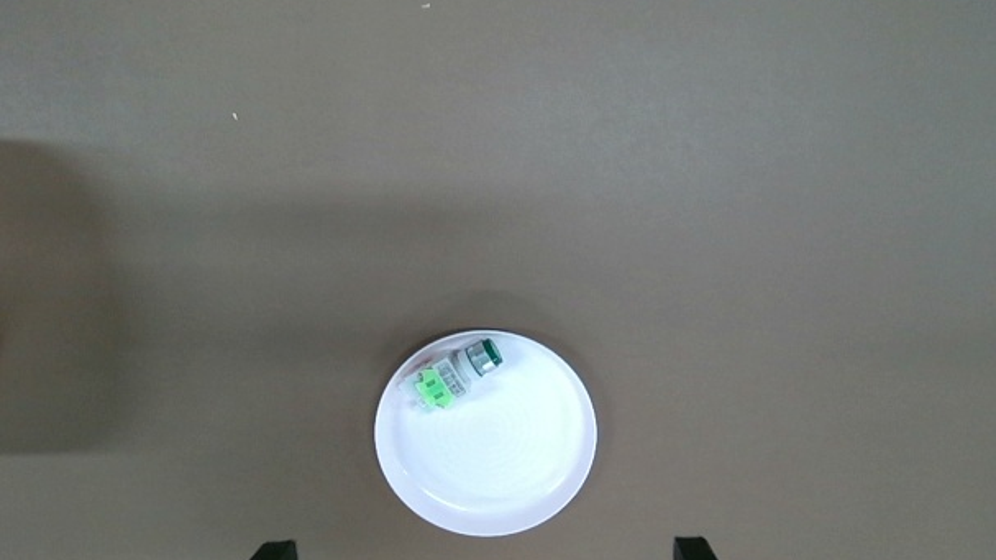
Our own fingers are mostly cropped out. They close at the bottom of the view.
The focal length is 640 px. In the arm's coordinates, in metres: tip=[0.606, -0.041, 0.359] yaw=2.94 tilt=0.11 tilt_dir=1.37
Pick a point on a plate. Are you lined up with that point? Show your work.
Plate: at (494, 473)
Where the gripper would land: (510, 295)
Gap right in the image: about -0.017 m
Gap up in the image: about -0.158 m
Image right, in the arm's axes = (cos(yaw), sin(yaw)) = (cos(2.94), sin(2.94)) = (-0.980, 0.200)
Image up, in the arm's axes = (-sin(yaw), cos(yaw)) = (-0.200, -0.980)
Move = gap right * image right + gap up * image up = -0.017 * (-0.980, 0.200) + (-0.158) * (-0.200, -0.980) = (0.048, 0.151) m
Goal = tip + move = (0.606, -0.041) + (0.048, 0.151) = (0.654, 0.110) m
Distance to move = sqrt(0.048^2 + 0.151^2) = 0.158 m
Lined up (within 0.02 m)? 0.158 >= 0.02, so no
